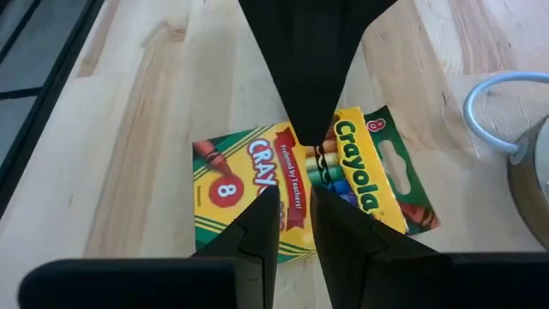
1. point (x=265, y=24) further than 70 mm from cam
yes
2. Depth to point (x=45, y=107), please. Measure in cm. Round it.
21 cm
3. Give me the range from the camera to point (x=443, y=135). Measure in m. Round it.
0.15 m
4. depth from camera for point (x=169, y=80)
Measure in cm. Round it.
20 cm
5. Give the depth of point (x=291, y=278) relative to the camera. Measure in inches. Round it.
5 in
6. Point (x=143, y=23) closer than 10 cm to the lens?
no
